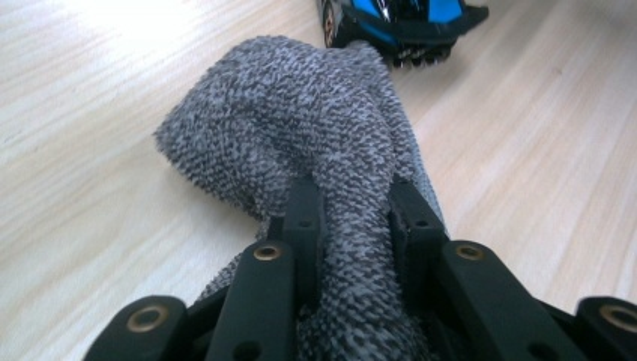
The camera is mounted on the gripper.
[request] Is the spot at pixel <517, 182> farther from the camera than the sock seen at <301, 128>, or is it the other way around?
[reply] Checking the spot at pixel <517, 182> against the sock seen at <301, 128>, the farther from the camera turns out to be the spot at pixel <517, 182>.
[request] How much farther from the viewer is the car seen at <398, 18> than the spot at pixel <155, 263>? A rough figure will do.
[reply] The depth gap between the spot at pixel <155, 263> and the farther car seen at <398, 18> is 3 cm.
[request] What's the distance between the car seen at <398, 18> and the spot at pixel <422, 98>? A rough figure will do.
[reply] The direct distance between the car seen at <398, 18> and the spot at pixel <422, 98> works out to 4 cm.
[request] Find the distance between the sock seen at <301, 128> and the spot at pixel <169, 149>. A rough figure will do.
[reply] The real-world distance between the sock seen at <301, 128> and the spot at pixel <169, 149> is approximately 4 cm.
